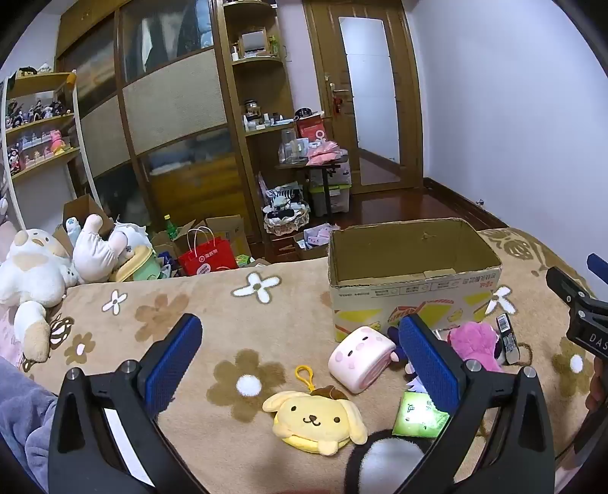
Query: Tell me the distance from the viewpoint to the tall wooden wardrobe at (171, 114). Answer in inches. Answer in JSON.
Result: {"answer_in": 40.3}
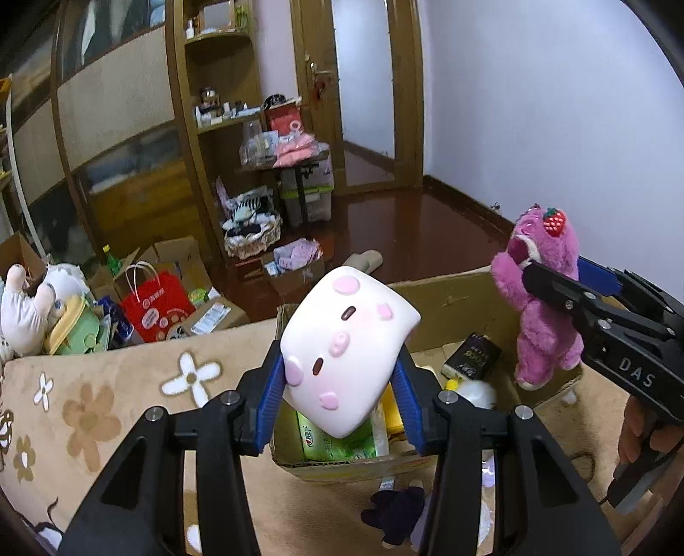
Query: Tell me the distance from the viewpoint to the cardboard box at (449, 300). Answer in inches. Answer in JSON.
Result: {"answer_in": 9.9}
